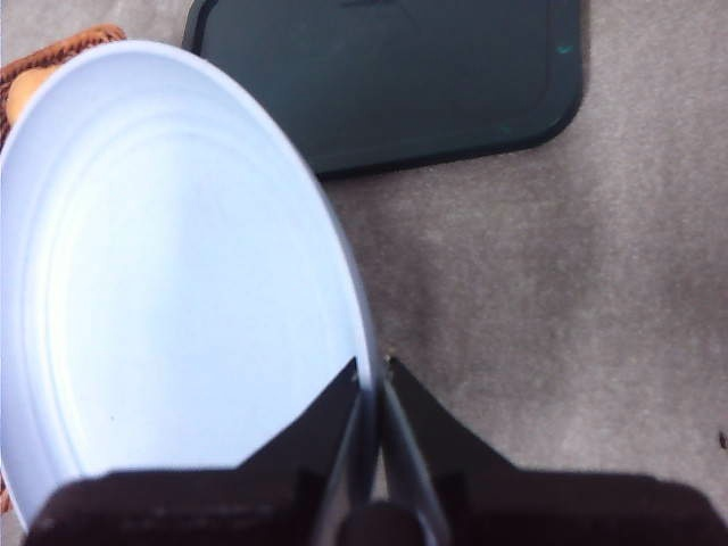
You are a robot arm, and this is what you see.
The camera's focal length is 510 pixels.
Out of pixel [125, 22] and pixel [113, 257], which one is the farther away?
Answer:
pixel [125, 22]
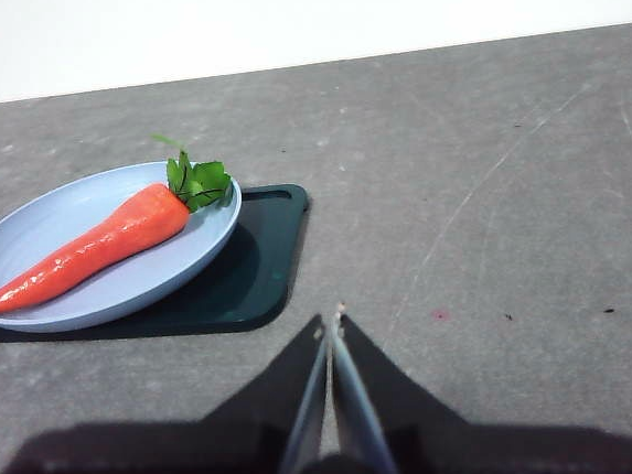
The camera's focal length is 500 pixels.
Out of pixel [265, 101] and pixel [267, 60], which one is the farther away?
Answer:
pixel [267, 60]
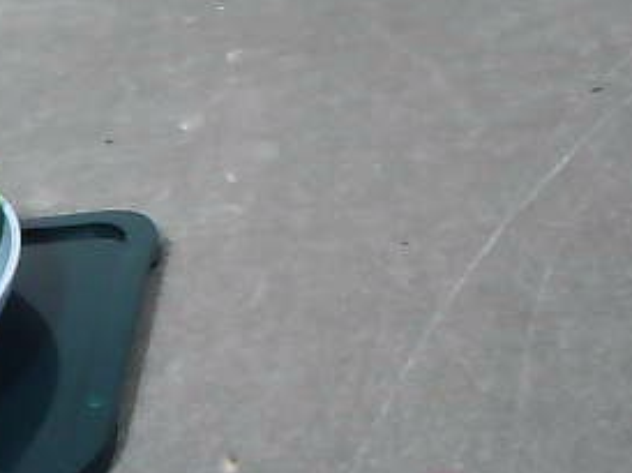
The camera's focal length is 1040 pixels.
Out of pixel [252, 125] and pixel [531, 379], which one is the farther away?
Answer:
pixel [252, 125]
